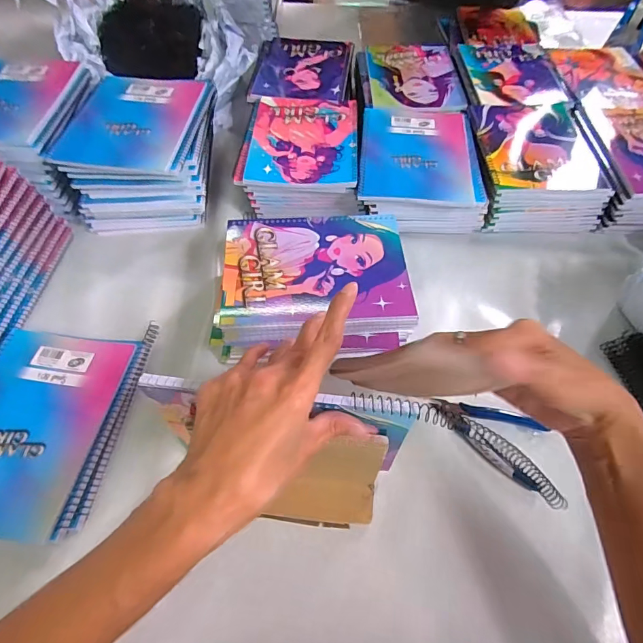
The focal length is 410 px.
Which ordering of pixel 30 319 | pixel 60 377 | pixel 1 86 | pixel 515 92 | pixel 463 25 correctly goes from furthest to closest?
pixel 463 25, pixel 515 92, pixel 1 86, pixel 30 319, pixel 60 377

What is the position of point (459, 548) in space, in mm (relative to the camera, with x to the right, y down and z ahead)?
(124, 204, 371)

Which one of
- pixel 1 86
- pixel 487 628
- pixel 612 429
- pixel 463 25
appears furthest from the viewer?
pixel 463 25

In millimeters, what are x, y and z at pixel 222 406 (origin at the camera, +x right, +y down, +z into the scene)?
(-58, 50, 244)

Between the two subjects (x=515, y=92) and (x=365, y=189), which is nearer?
(x=365, y=189)

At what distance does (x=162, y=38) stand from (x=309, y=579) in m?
0.772

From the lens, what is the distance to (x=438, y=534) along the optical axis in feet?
1.241

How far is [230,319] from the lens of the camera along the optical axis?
0.405m

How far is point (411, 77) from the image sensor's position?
696 mm

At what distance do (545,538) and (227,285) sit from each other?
388 mm

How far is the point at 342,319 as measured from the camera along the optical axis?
0.268m

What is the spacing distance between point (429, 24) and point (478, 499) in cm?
112.9

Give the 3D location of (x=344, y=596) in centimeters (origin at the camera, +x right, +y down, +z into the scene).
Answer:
(2.0, 23.5, 35.3)

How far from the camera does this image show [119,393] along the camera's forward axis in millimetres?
430

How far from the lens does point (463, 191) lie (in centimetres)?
52.6

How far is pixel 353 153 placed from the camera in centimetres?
56.7

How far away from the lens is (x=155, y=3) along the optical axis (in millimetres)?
700

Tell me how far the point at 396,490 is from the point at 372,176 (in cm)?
38.2

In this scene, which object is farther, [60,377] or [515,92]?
[515,92]

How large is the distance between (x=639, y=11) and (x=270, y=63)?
30.54 inches

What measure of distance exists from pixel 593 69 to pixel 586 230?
342 millimetres

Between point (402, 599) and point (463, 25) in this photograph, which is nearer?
point (402, 599)

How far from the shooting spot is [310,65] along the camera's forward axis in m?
0.718
